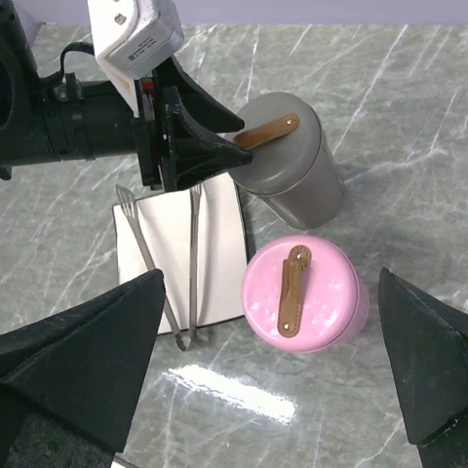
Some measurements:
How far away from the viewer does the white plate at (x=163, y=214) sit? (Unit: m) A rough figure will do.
0.59 meters
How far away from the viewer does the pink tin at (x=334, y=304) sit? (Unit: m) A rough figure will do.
0.33 meters
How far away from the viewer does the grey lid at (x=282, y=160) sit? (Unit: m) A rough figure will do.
0.37 meters
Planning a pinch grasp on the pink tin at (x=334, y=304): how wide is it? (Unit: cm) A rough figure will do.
11 centimeters
